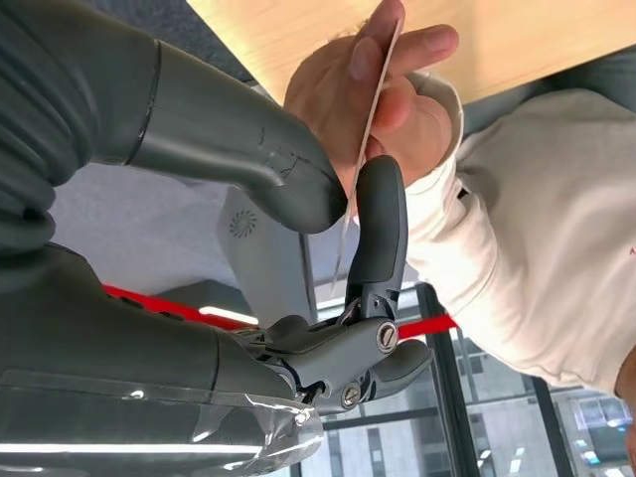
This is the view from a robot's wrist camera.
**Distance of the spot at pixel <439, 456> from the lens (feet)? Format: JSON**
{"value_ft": 9.0}

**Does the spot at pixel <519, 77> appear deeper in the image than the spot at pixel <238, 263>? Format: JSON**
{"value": false}

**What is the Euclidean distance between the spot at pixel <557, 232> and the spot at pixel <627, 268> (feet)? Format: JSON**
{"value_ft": 0.3}

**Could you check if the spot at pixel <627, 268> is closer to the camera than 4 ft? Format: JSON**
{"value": true}

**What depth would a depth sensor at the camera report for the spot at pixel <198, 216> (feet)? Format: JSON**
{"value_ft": 7.5}

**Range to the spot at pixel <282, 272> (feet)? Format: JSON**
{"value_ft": 3.9}

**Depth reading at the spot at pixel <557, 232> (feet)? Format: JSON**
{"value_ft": 1.7}

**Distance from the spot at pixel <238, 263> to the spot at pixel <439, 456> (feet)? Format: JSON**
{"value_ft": 7.4}

